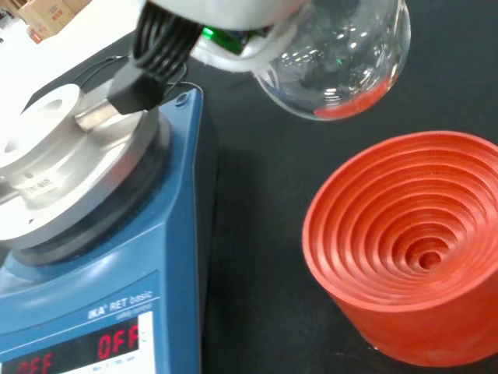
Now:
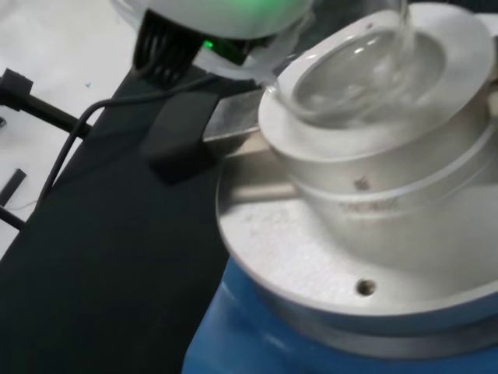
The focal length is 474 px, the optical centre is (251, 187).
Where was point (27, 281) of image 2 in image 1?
out of view
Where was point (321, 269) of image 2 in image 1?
[18, 222]
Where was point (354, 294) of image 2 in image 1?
[26, 226]
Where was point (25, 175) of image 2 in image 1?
out of view
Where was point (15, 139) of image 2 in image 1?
out of view
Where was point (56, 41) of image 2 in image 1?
out of view
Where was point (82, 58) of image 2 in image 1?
out of view
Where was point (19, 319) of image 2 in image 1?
out of view
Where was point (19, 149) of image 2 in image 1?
out of view
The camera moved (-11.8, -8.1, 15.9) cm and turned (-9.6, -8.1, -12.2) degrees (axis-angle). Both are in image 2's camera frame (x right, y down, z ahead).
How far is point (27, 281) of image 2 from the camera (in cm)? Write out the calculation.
Match in image 1: out of view, so can't triangulate
Estimated depth ~ 38.6 cm
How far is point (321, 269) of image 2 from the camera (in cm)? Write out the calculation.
Match in image 1: (18, 222)
Lens distortion: small
Corrected for the turn = (18, 222) rotated by (9.6, 8.1, 12.2) degrees = (100, 102)
Shift in x = 100 - 321 = -221 px
Pixels from centre = 100 - 251 = -151 px
Depth = (focal length * move right - pixels from centre * move ahead) / shift = (474 * (-11.8) - (-151) * 15.9) / (-221) = (-5593.2 - (-2400.9)) / (-221) = -3192.3 / (-221) = 14.4 cm
